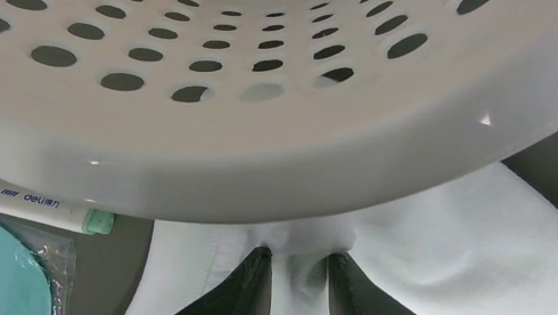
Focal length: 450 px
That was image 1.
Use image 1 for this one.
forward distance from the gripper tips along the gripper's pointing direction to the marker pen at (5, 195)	19 mm
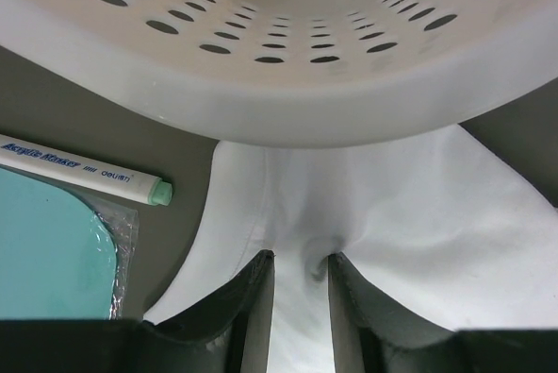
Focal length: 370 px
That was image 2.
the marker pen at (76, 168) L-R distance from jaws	Left: 97 mm
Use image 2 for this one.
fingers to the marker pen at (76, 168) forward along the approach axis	34 mm
